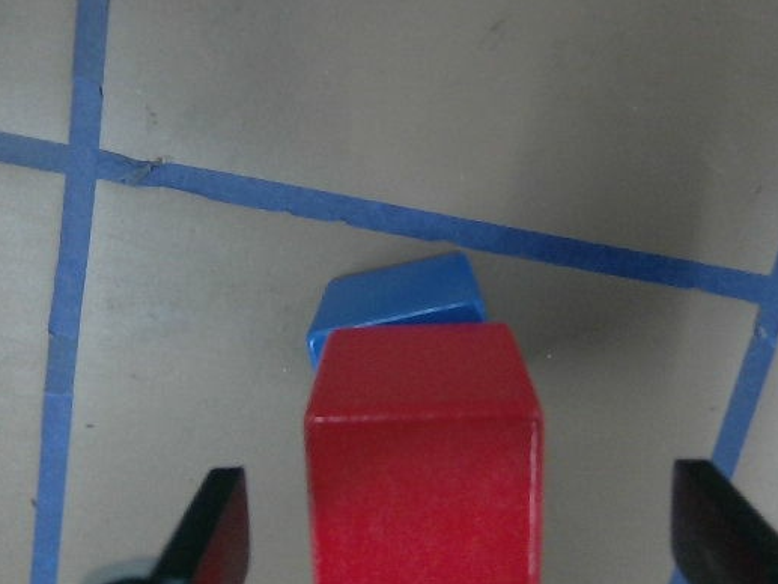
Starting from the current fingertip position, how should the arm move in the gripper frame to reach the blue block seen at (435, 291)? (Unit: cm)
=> left by 0.3; up by 3.4; forward by 4.6
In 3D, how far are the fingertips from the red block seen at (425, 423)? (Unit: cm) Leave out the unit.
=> 2.6
